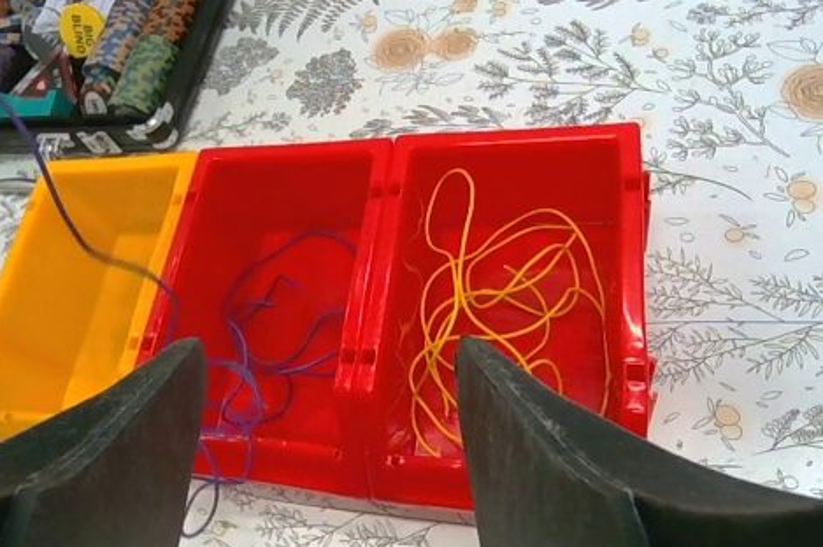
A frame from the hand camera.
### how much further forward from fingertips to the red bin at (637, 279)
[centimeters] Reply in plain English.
Roughly 10.1 centimetres ahead of the tips.

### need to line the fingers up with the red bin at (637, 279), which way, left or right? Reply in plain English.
It's right for the red bin at (637, 279).

